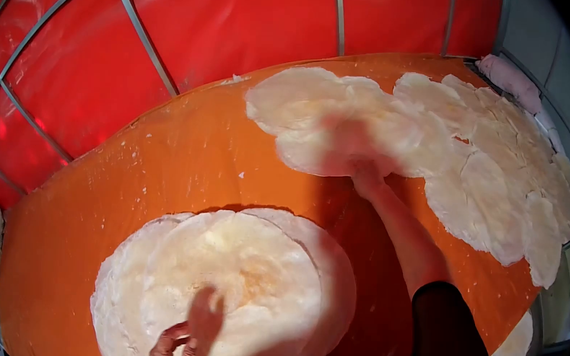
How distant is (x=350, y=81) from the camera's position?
0.732 m

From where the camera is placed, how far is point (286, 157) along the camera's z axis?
1.962 feet

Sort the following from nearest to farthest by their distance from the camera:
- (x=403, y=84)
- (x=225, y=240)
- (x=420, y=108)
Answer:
(x=225, y=240) → (x=420, y=108) → (x=403, y=84)

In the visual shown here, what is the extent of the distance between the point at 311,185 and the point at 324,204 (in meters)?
0.059

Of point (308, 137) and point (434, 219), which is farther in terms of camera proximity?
point (308, 137)

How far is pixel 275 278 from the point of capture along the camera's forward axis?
0.397m

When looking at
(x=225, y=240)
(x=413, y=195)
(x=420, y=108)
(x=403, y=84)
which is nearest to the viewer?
(x=225, y=240)

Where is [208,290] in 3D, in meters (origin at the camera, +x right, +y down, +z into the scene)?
(-0.147, 0.219, 0.375)

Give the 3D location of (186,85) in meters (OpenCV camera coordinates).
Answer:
(-0.407, -0.396, 0.812)

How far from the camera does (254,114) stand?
685 mm

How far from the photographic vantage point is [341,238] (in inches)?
18.18

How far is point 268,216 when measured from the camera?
479 millimetres

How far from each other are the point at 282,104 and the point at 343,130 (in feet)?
0.714

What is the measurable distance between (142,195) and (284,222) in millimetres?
426

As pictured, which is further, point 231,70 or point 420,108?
point 231,70

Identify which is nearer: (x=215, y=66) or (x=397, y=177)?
(x=397, y=177)

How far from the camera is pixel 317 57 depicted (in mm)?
869

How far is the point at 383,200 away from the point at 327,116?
351mm

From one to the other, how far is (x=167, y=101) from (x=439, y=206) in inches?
41.29

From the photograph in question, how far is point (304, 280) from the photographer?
39.5cm

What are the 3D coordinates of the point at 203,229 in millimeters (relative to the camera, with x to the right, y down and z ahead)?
(-174, 111, 447)

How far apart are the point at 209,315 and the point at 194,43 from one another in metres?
0.853

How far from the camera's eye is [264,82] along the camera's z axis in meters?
0.786
